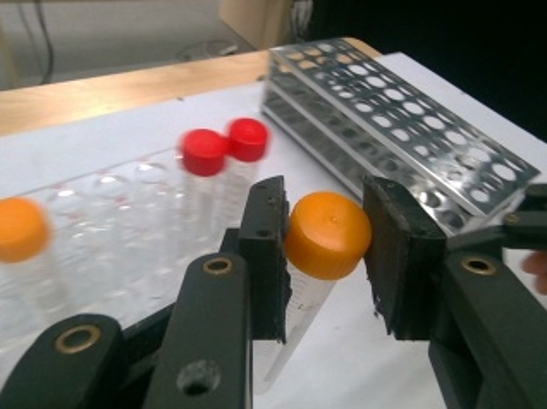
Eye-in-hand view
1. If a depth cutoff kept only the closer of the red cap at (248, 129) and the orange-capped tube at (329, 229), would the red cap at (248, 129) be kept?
no
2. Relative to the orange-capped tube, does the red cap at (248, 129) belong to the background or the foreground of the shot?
the background
